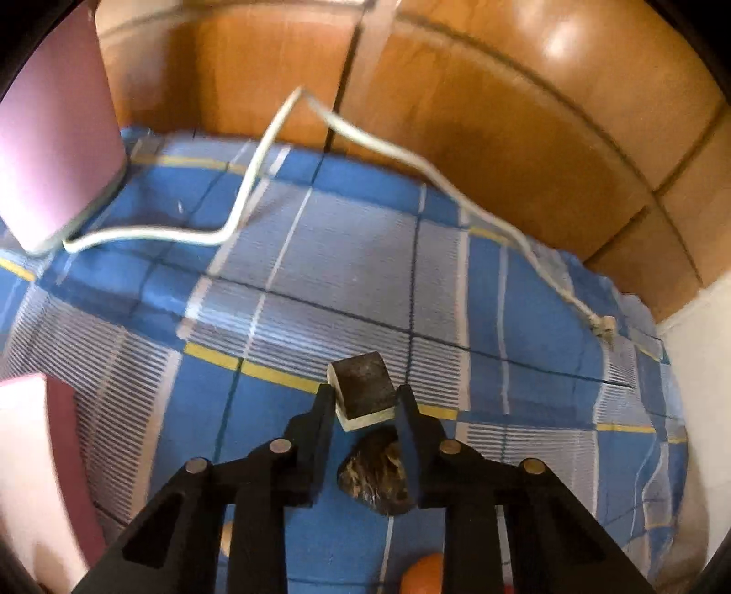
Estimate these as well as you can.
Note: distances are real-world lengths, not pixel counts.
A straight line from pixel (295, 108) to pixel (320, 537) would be 13.2 in long.
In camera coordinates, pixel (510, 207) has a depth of 10.9 in.
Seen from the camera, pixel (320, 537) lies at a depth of 4.3 in.
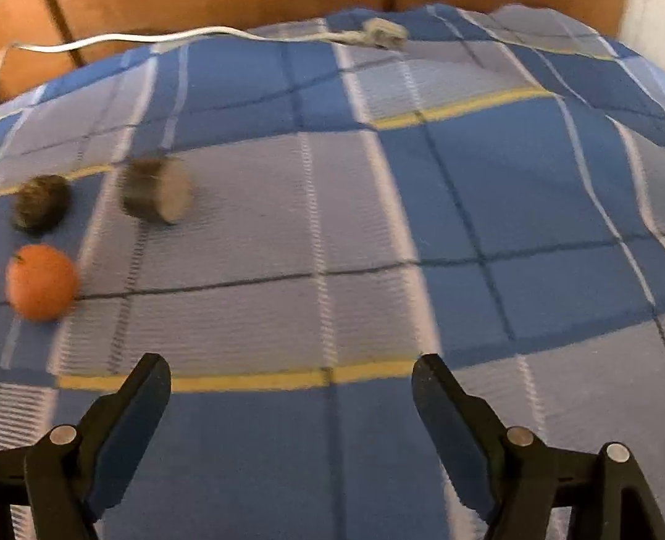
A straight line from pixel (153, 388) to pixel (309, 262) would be 3.8 in long.
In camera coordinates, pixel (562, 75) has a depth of 10.8 in.
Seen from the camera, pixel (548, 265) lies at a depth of 6.5 in.
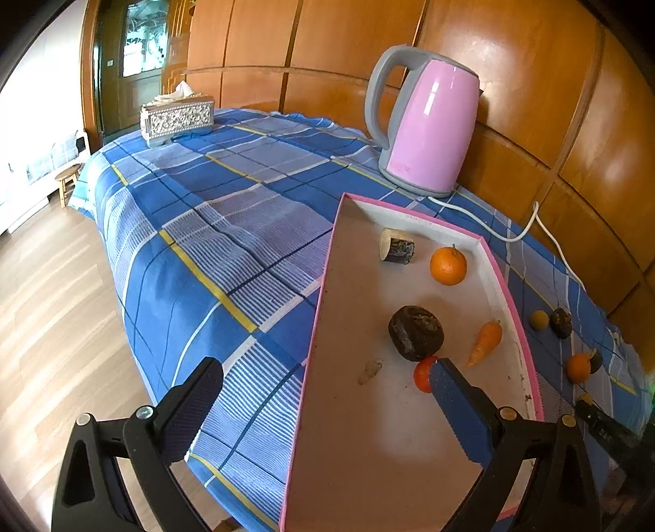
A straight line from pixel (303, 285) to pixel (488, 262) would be 8.4 in long.
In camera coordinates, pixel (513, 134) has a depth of 13.5 in.
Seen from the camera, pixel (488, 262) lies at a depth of 9.8 in.
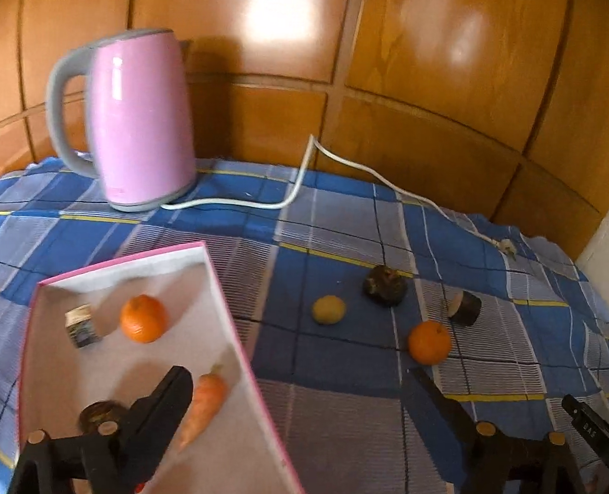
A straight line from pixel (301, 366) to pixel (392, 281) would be 5.1 in long.
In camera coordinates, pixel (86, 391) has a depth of 5.9 in.
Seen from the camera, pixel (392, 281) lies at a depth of 10.9 in.
